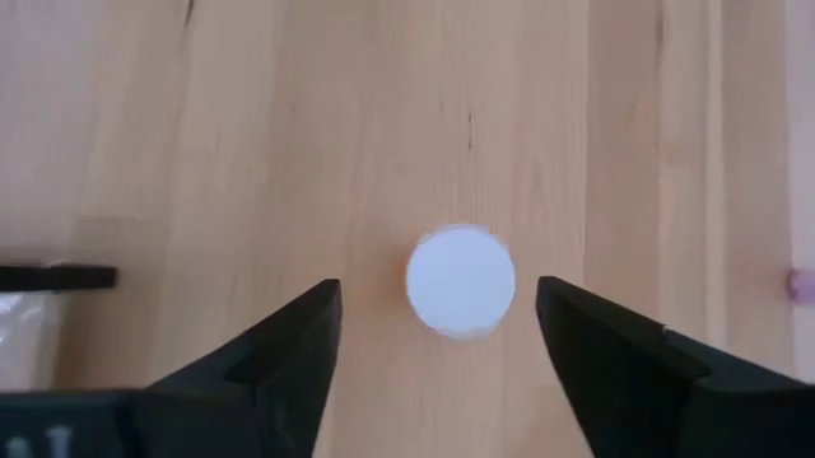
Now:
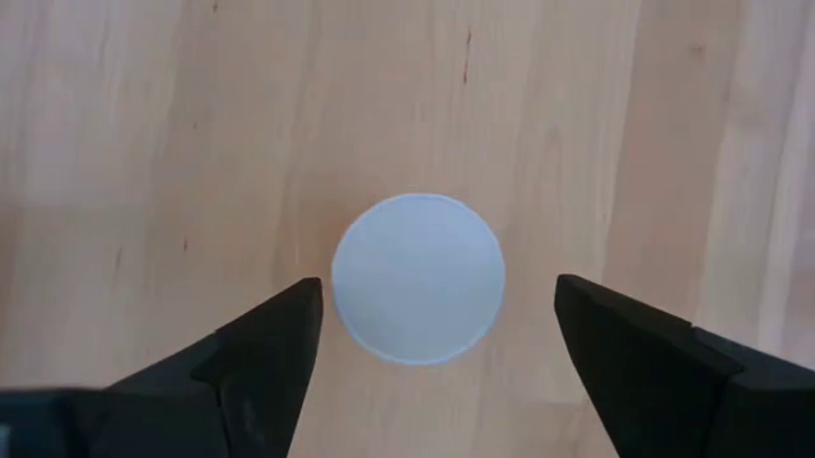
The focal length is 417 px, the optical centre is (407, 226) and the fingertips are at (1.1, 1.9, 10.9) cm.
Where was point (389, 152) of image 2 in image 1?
[421, 199]
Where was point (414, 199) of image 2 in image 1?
[456, 228]
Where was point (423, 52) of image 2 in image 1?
[439, 129]
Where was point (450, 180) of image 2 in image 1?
[466, 216]
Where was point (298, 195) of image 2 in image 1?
[359, 234]
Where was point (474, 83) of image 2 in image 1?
[477, 148]
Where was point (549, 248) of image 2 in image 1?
[542, 259]
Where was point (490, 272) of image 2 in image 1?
[504, 278]
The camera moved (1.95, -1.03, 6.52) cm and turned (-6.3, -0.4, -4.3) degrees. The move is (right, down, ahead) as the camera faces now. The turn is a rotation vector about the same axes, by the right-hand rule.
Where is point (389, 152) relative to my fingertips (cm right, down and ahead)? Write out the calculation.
Match in image 1: (421, 199)
Lens distortion: small
Corrected for the turn = (421, 199) rotated by (6.3, 0.4, 4.3) degrees = (428, 154)
Disparity in x = 428 − 389 = 39 px
Pixels from centre = 428 − 407 = 21 px
Depth = (focal length × move right − pixels from centre × move ahead) / disparity = (417 × 1.95 − 21 × 6.52) / 39 = (813.15 − 136.92) / 39 = 676.23 / 39 = 17.3 cm
Right of the camera = (x − centre x) × depth / focal length = (389 − 407) × 17.3 / 417 = -0.7 cm
Down from the camera = (y − centre y) × depth / focal length = (152 − 226) × 17.3 / 417 = -3.1 cm
From the fingertips = (right, down, depth) − fingertips = (-0.7, -3.1, 17.3) − (1.1, 1.9, 10.9) = (-1.8, -5.0, 6.4) cm
Would closing now pinch that exact spot? no
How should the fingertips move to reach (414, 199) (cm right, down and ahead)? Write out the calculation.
Match in image 1: (456, 228)
Lens distortion: small
Corrected for the turn = (456, 228) rotated by (6.3, 0.4, 4.3) degrees = (461, 186)
Disparity in x = 461 − 414 = 47 px
Pixels from centre = 461 − 407 = 54 px
Depth = (focal length × move right − pixels from centre × move ahead) / disparity = (417 × 1.95 − 54 × 6.52) / 47 = (813.15 − 352.08) / 47 = 461.07 / 47 = 9.8 cm
Right of the camera = (x − centre x) × depth / focal length = (414 − 407) × 9.8 / 417 = 0.2 cm
Down from the camera = (y − centre y) × depth / focal length = (199 − 226) × 9.8 / 417 = -0.6 cm
From the fingertips = (right, down, depth) − fingertips = (0.2, -0.6, 9.8) − (1.1, 1.9, 10.9) = (-0.9, -2.5, -1.1) cm
Would closing now pinch that exact spot? no
